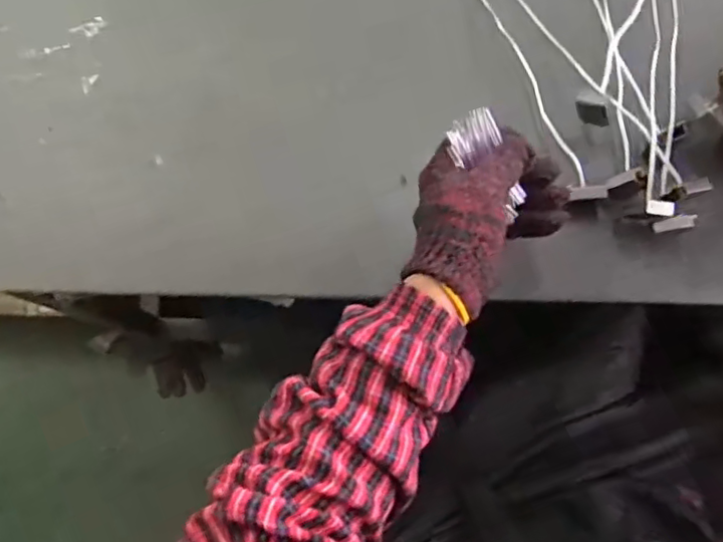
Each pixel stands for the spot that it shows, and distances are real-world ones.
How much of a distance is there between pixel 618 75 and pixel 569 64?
43mm

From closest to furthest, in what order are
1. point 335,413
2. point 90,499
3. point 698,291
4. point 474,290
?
point 335,413 < point 474,290 < point 698,291 < point 90,499

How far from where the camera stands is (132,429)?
124.8 cm

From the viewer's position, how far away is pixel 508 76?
0.555 metres

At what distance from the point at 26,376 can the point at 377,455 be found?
3.779 ft

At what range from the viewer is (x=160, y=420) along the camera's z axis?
1.259 metres

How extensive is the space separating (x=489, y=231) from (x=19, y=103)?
480mm

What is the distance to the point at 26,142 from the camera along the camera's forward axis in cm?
60.3

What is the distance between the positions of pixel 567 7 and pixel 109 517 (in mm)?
1224

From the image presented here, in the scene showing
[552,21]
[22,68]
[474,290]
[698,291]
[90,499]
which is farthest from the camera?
[90,499]

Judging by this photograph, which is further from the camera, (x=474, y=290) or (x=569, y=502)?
(x=569, y=502)

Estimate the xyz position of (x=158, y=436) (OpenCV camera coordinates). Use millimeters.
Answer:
(-409, 339, 1254)

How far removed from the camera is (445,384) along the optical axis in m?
0.378

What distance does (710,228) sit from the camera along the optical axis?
0.524m

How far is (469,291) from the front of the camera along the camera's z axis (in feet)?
1.286

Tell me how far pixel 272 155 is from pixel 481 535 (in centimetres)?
38.2

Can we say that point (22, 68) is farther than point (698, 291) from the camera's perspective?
Yes

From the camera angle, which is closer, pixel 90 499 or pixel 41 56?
pixel 41 56

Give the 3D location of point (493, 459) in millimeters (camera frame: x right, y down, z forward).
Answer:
(130, 183, 572)

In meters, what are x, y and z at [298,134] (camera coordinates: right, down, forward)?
(-0.056, -0.126, 0.576)

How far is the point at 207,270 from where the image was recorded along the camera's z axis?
1.955 feet

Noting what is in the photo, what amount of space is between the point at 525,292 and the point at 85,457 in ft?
3.543

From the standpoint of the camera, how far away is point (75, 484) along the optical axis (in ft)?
4.138
